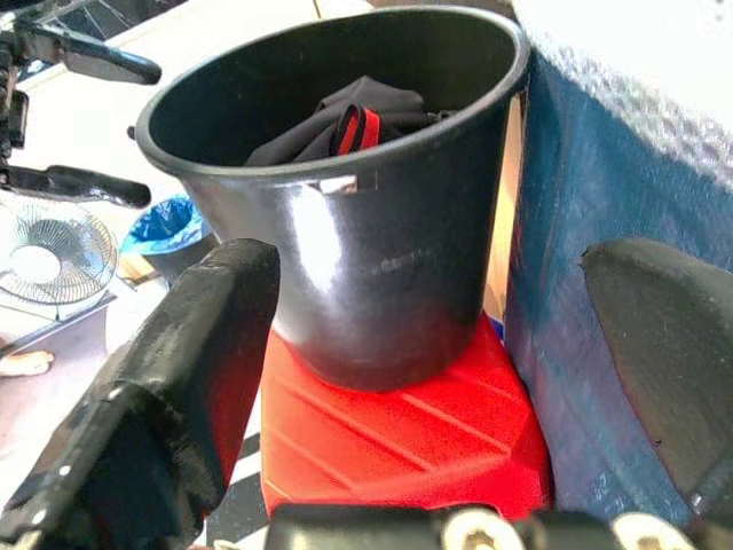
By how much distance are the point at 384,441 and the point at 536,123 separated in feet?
0.959

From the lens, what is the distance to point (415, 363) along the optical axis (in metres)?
0.419

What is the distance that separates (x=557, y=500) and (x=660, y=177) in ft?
1.124

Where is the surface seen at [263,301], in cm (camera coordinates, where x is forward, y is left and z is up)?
(8.8, 1.9, -0.6)

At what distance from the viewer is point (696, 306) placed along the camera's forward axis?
68 mm

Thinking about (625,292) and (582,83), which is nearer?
(625,292)

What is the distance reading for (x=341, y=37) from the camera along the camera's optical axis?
0.469 meters

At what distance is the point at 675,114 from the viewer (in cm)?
16.9

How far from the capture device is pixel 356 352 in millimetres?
402

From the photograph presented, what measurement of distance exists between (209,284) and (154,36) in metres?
1.315

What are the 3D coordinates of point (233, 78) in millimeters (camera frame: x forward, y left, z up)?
(448, 128, 186)

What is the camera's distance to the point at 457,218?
31.2cm

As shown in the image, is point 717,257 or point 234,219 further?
point 234,219

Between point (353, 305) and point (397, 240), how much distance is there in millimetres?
74

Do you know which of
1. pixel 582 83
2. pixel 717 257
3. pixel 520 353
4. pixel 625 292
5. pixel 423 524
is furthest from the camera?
pixel 520 353

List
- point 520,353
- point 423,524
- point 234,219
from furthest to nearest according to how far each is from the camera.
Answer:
point 520,353
point 234,219
point 423,524

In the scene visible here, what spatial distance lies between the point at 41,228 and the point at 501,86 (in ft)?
3.598

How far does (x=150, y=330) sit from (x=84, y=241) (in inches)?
47.43

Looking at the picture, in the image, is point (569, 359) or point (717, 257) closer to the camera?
point (717, 257)

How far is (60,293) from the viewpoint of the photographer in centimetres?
113.2

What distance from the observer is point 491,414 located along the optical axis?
409mm

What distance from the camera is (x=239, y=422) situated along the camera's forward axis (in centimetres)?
7.5

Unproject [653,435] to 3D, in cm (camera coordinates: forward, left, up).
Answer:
(8.1, -5.1, -3.0)
